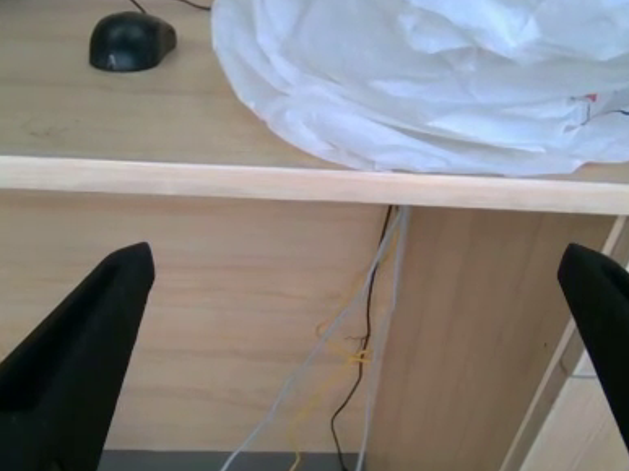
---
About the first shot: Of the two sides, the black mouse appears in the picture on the left.
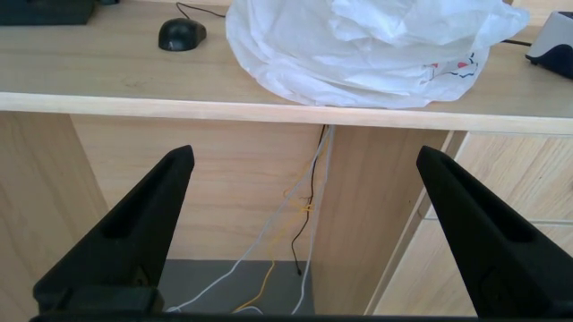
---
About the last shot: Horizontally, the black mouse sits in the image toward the left.
